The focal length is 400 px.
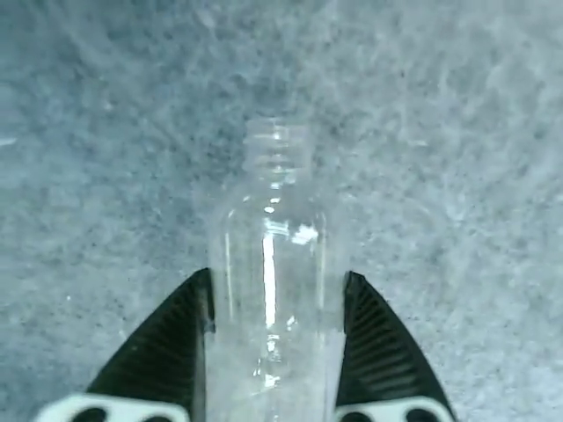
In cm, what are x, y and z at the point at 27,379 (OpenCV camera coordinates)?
(-10.7, 6.8, 15.9)

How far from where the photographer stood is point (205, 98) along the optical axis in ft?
0.392

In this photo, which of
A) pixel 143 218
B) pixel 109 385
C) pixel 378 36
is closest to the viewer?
pixel 109 385

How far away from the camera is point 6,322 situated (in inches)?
5.85

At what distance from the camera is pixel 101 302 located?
14.6cm

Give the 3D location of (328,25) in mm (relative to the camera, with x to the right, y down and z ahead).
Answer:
(10, -53, 112)

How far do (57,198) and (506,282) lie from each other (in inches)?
6.19

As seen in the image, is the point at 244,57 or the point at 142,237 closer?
the point at 244,57

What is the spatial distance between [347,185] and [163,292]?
0.251 feet

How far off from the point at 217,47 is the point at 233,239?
0.057 meters

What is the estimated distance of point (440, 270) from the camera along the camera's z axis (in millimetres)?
141

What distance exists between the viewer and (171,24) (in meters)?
0.112

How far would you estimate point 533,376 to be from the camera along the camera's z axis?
0.521 feet

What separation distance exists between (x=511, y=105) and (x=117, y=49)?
0.118 metres

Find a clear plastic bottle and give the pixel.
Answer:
[273, 220]

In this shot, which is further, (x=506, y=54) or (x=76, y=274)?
(x=76, y=274)

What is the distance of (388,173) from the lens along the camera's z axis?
0.128 meters

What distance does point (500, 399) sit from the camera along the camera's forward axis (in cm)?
16.4
